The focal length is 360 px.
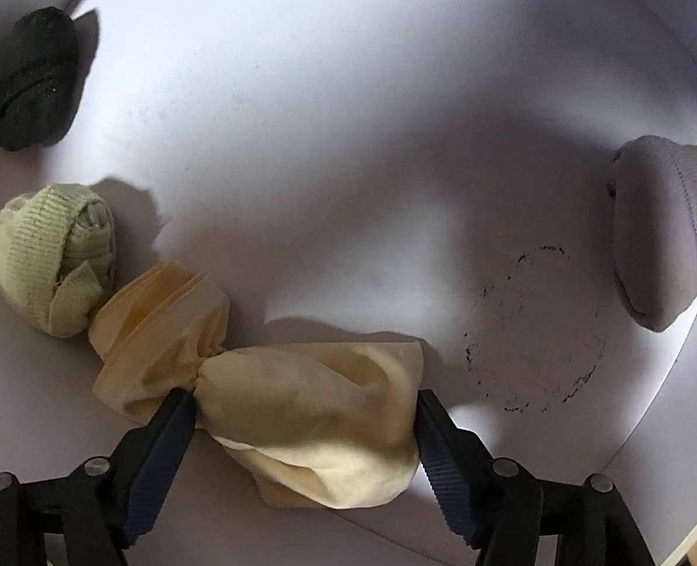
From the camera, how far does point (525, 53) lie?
0.112 meters

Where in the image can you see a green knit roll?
(51, 257)

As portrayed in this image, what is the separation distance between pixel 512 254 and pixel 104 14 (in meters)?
0.238

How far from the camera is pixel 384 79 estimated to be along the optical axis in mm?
118

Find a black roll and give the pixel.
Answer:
(28, 79)

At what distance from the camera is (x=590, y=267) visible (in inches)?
4.77

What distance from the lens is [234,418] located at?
0.109m

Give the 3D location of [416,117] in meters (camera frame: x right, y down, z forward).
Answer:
(0.026, -0.059, 0.119)

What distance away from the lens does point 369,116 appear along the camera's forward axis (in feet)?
0.397

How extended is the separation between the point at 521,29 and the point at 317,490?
0.200m

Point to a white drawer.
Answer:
[334, 93]

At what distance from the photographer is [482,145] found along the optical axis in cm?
11.9

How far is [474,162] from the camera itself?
12.0cm

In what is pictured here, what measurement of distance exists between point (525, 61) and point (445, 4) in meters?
0.039

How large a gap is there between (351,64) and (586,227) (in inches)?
4.34

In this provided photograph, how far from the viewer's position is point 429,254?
127mm

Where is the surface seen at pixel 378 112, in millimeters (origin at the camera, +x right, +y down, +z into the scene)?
(12, -62, 120)

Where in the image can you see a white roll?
[668, 234]
